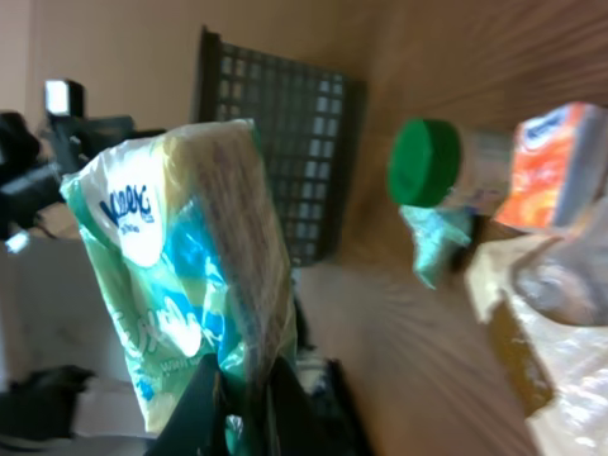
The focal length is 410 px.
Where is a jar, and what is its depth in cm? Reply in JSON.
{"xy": [451, 160], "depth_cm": 28.3}
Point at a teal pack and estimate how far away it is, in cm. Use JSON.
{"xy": [172, 297], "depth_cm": 8.6}
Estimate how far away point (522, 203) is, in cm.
25.3
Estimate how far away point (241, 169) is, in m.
0.08
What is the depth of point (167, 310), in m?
0.09
